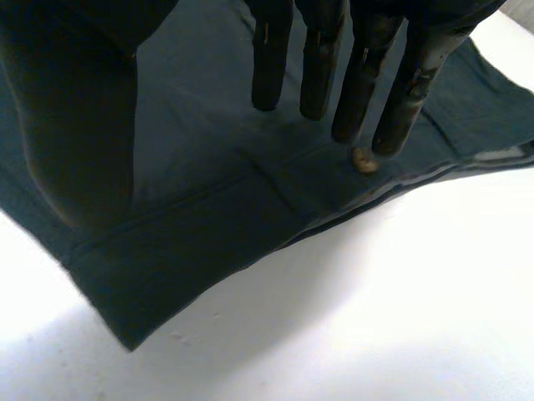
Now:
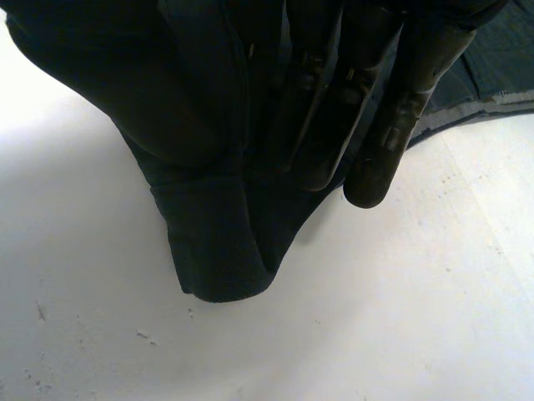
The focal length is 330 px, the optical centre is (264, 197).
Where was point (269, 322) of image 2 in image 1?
[280, 325]
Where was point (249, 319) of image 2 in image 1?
[262, 323]
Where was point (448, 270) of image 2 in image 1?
[446, 277]
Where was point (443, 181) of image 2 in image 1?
[426, 202]
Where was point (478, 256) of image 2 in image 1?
[476, 263]
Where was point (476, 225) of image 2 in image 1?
[467, 237]
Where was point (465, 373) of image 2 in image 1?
[487, 374]
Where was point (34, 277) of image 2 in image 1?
[86, 296]
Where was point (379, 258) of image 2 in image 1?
[374, 269]
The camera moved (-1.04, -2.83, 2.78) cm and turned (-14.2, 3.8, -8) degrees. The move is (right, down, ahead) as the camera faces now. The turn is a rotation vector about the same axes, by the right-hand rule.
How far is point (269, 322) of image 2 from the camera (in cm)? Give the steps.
Match in image 1: (280, 325)
Lens distortion: small
Without the rotation = (280, 325) rotated by (14.2, -3.8, 8) degrees = (246, 237)
Shift in y = 237 − 322 = -85 px
Pixels from centre = 237 − 197 = 40 px
Depth = (focal length × move down − pixels from centre × move ahead) ÷ shift = (330 × (-2.83) − 40 × 2.78) ÷ (-85) = (-933.9 − 111.2) ÷ (-85) = -1045.1 ÷ (-85) = 12.3 cm
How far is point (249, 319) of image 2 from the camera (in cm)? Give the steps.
Match in image 1: (262, 323)
Lens distortion: small
Without the rotation = (262, 323) rotated by (14.2, -3.8, 8) degrees = (230, 233)
Shift in y = 233 − 319 = -86 px
Pixels from centre = 233 − 197 = 36 px
Depth = (focal length × move down − pixels from centre × move ahead) ÷ shift = (330 × (-2.83) − 36 × 2.78) ÷ (-86) = (-933.9 − 100.08) ÷ (-86) = -1033.98 ÷ (-86) = 12.0 cm
